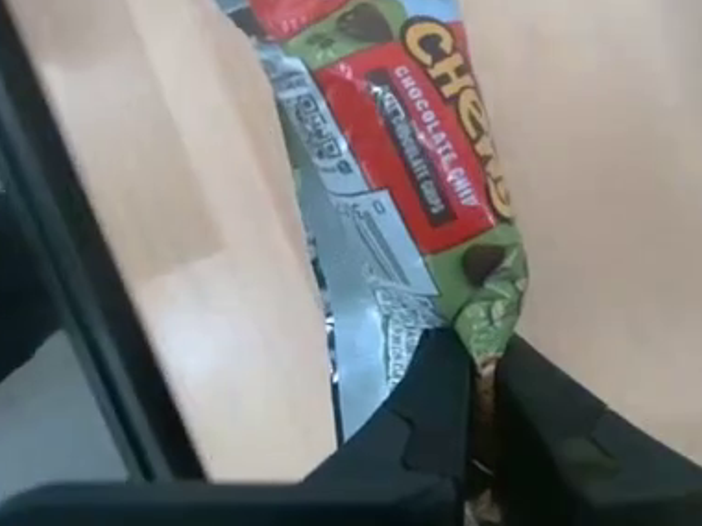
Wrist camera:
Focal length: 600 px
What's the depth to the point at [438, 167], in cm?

8.2 cm

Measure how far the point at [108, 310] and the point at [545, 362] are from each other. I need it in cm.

16.8 cm

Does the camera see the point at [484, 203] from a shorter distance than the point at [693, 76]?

yes

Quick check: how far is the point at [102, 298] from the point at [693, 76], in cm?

18.9 cm

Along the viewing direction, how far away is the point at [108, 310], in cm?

21.1 cm

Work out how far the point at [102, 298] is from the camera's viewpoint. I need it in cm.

21.1 cm

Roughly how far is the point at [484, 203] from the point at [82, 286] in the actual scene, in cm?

16.9 cm

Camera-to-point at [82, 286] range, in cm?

21.1 cm

